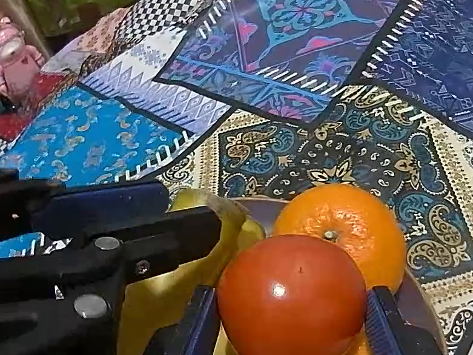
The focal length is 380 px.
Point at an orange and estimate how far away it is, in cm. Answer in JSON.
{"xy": [346, 232], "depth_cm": 16.1}
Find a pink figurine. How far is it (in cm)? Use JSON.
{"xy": [13, 56], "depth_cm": 65.9}
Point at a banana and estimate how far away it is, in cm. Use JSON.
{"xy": [234, 223], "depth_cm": 15.6}
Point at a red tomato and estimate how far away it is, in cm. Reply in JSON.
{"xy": [292, 306], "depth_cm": 9.9}
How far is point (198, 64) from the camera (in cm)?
35.4
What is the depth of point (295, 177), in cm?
24.8
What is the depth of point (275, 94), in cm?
30.3
